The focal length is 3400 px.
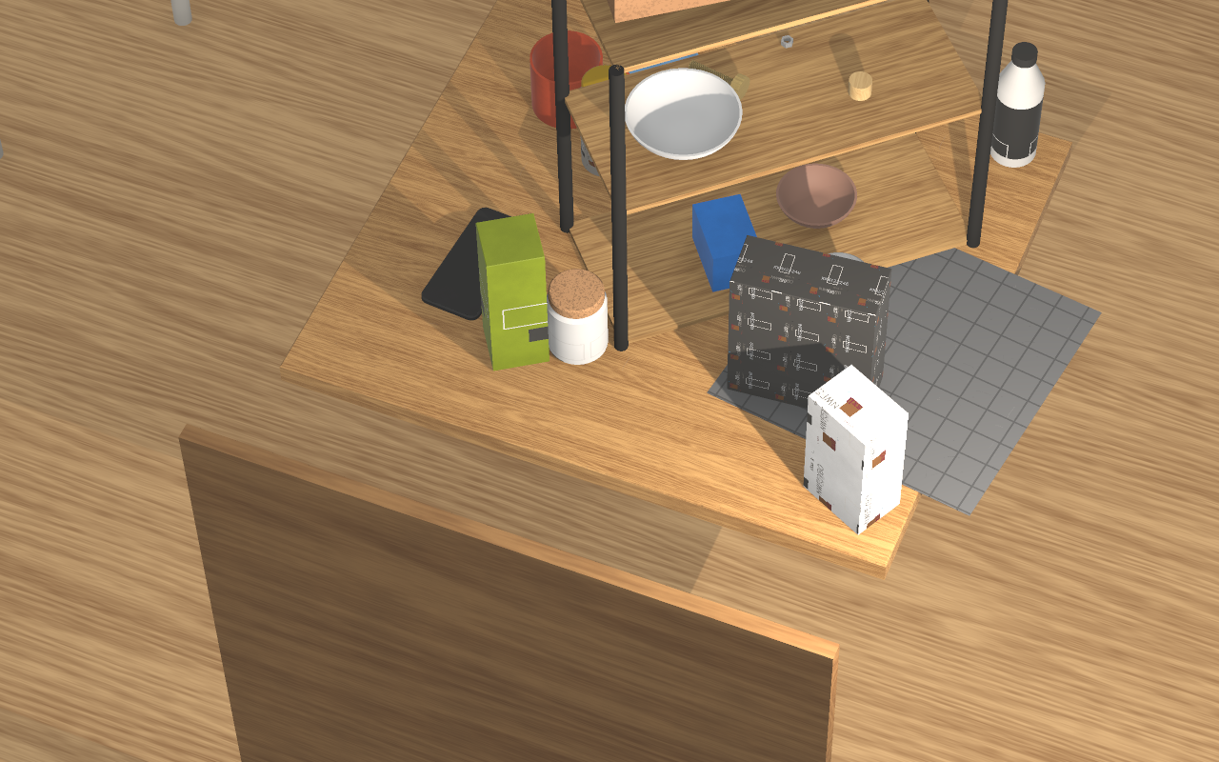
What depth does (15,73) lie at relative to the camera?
5215mm

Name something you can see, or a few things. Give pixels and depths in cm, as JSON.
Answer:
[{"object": "box", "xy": [854, 449], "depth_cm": 367.4}, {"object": "block", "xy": [720, 236], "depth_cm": 396.0}]

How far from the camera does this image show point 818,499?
381.5 centimetres

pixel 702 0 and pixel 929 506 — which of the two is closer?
pixel 702 0

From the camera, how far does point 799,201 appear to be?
4.065 metres

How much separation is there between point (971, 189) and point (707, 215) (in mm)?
310

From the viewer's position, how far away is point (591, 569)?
3.621 metres

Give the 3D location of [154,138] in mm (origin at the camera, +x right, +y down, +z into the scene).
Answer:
(-686, -366, 5131)

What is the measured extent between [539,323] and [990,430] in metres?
0.528

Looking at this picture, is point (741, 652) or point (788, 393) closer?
point (741, 652)

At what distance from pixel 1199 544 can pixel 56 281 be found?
5.530 feet

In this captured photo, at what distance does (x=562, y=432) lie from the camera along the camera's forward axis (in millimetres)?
3878

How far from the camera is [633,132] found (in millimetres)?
3788

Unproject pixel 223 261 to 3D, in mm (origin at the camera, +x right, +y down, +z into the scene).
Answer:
(-566, -175, 4986)

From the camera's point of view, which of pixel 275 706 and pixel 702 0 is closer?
pixel 702 0

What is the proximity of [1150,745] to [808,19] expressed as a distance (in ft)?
4.306

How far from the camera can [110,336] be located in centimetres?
490.4

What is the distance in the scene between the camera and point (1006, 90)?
4013 mm
